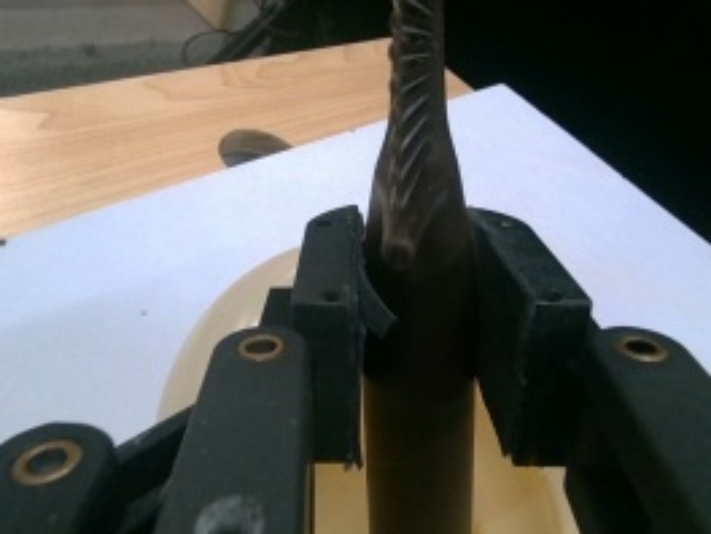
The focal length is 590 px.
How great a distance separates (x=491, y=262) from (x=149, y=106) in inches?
11.23

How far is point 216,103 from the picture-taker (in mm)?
349

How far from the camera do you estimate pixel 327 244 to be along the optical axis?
97 millimetres

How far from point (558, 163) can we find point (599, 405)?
1.259ft

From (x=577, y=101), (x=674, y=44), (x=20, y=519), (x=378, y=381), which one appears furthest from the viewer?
(x=577, y=101)

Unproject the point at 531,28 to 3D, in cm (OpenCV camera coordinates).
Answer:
(33.7, -45.5, 110.3)

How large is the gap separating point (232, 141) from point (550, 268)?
10.80 inches

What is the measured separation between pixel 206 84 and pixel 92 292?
19.4 centimetres

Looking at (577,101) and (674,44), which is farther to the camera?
(577,101)

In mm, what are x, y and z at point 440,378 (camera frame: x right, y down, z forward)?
(14, 18, 95)

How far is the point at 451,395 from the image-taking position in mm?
97

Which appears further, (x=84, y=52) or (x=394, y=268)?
(x=84, y=52)

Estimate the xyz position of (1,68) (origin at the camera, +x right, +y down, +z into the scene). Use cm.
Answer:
(-79.7, -44.5, 129.2)

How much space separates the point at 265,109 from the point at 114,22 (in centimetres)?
145.6

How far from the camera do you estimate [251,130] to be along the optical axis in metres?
0.344

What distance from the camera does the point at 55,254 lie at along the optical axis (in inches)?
8.43

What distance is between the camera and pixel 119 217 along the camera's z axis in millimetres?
237

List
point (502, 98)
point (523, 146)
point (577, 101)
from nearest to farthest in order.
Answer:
point (523, 146), point (502, 98), point (577, 101)

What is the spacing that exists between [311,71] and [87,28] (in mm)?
1372

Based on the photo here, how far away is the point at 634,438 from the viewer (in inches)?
2.41

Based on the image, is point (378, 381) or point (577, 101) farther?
point (577, 101)

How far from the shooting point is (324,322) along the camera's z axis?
8.0cm

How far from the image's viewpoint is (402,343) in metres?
0.094
